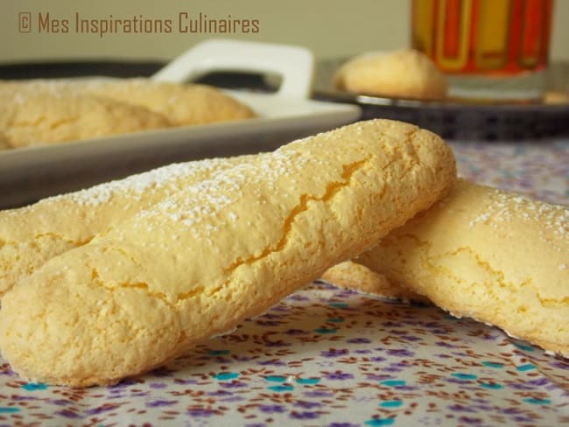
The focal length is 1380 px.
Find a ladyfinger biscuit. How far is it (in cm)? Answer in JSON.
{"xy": [173, 100], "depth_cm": 46.1}
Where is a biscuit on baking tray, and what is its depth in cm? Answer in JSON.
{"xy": [392, 75], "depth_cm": 53.1}
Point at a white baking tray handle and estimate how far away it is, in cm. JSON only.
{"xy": [245, 62], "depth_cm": 50.8}
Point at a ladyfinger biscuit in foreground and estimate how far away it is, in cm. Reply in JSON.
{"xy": [368, 282], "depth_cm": 34.2}
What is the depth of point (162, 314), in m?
0.30
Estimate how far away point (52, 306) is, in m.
0.29
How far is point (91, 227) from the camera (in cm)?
32.5
